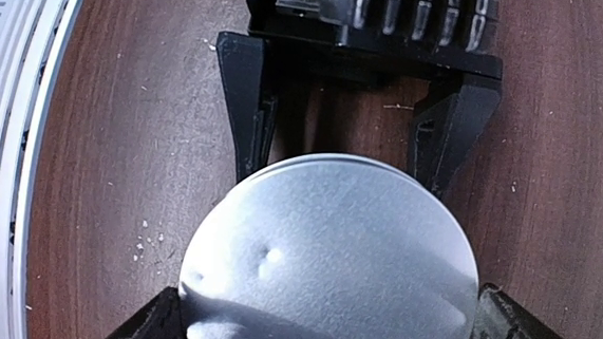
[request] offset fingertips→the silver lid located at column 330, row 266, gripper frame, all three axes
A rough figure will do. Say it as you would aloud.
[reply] Left: zero millimetres, then up: sixteen millimetres, then forward: three millimetres.
